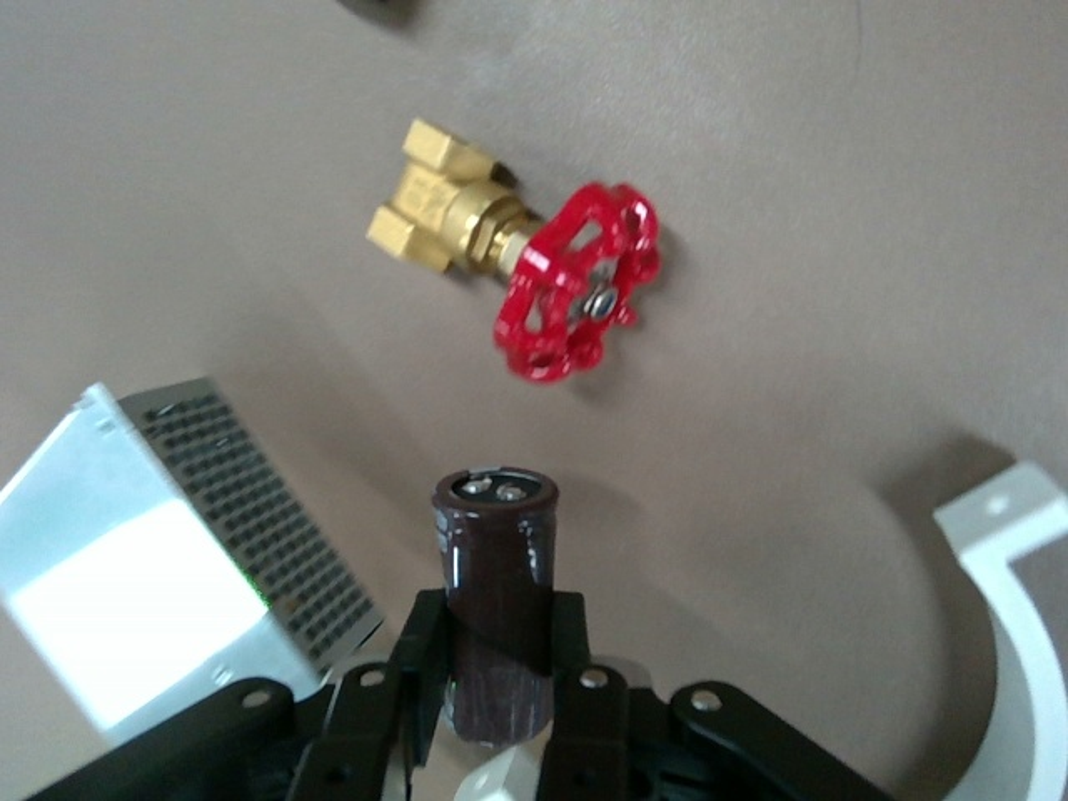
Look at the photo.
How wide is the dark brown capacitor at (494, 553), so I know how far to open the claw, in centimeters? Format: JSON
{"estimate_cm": 2.4}

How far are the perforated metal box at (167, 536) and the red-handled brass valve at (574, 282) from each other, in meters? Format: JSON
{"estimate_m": 0.150}

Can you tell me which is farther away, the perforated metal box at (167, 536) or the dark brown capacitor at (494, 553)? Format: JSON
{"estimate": "perforated metal box"}

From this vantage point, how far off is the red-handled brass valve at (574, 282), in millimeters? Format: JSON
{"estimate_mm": 139}

